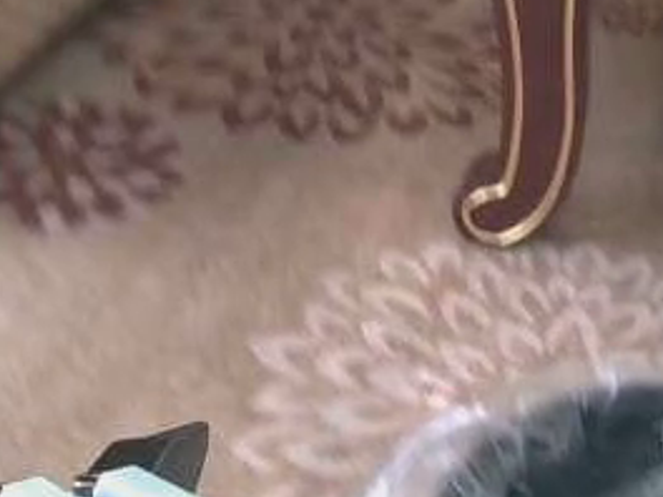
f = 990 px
Give me the range from the camera to the point at (272, 355). 73.6 centimeters
How far does the point at (478, 209) lie from the point of view of this shot? 84.9 centimeters
Is the point at (76, 375) out past 43 centimeters from the camera? Write 1 for yes and 0 for no. 1
